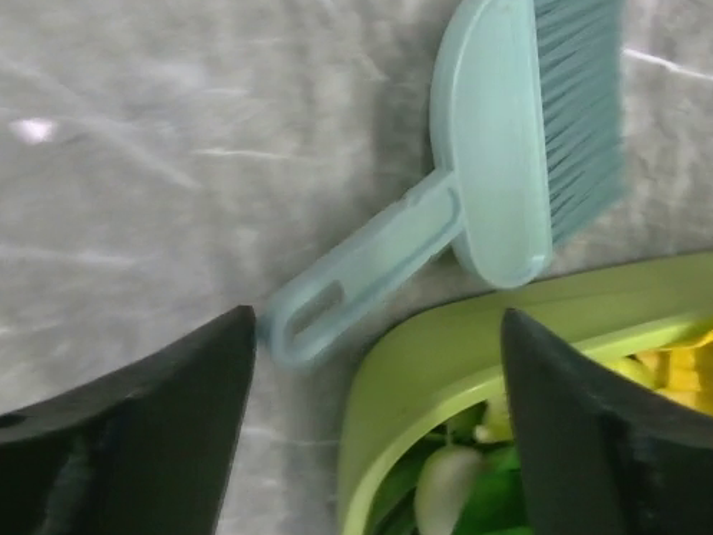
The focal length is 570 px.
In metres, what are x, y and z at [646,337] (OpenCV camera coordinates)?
(0.110, 0.027, 0.208)

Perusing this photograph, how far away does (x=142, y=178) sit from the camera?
0.21 meters

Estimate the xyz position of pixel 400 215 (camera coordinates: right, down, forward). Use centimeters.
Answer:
(1.6, -1.8, 19.6)

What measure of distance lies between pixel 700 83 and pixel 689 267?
91 millimetres

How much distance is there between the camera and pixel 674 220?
29.4 centimetres

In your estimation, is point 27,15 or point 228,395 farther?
point 27,15

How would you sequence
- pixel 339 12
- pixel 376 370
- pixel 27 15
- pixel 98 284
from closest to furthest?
1. pixel 27 15
2. pixel 339 12
3. pixel 98 284
4. pixel 376 370

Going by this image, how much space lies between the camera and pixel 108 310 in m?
0.23

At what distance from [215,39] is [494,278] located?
0.15 metres

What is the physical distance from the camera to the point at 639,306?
0.23 metres

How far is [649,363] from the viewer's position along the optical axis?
0.802ft

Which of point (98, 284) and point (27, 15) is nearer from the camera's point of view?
point (27, 15)

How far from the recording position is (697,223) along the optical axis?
29.9 cm

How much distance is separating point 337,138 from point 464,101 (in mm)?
50

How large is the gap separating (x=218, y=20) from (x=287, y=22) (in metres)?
0.02

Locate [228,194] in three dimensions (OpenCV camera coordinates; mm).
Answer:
(-49, -28, 219)

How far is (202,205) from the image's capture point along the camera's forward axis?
0.716 feet

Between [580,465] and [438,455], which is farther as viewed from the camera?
[438,455]

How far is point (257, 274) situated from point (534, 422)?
15.6 centimetres

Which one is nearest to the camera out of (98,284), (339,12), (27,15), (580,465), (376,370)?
(580,465)

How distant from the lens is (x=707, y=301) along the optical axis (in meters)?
0.22

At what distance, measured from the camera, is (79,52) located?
0.18 metres

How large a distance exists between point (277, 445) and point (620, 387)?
0.23 meters
